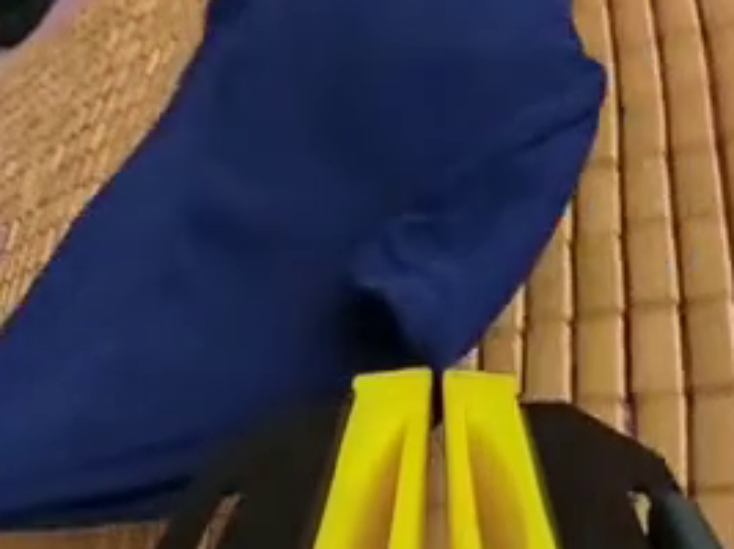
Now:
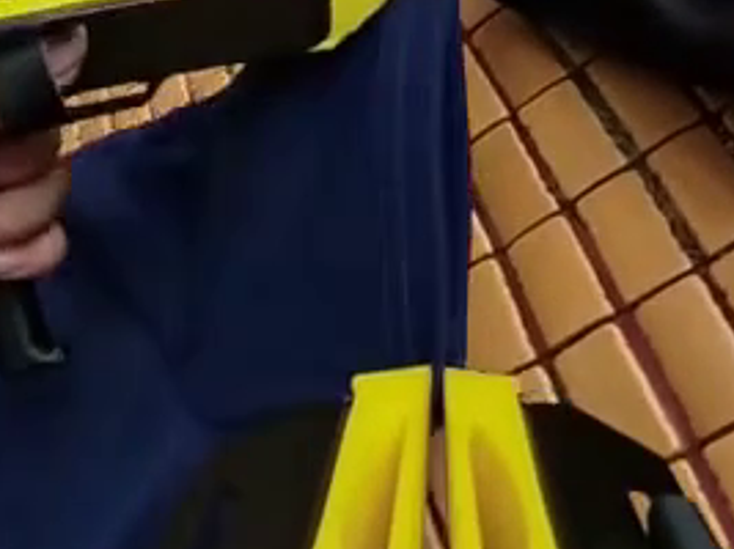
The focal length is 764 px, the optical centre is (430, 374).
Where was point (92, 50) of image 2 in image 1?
moved
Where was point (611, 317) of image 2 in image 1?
out of view
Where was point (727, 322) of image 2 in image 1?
out of view
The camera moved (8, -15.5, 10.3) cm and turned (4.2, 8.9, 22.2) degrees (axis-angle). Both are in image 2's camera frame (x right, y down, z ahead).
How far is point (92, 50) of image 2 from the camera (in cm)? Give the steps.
In image 1: it moved, so can't triangulate
Depth by eye ~ 17.8 cm
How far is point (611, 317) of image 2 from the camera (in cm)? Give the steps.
In image 1: out of view, so can't triangulate
Depth by eye ~ 19.8 cm
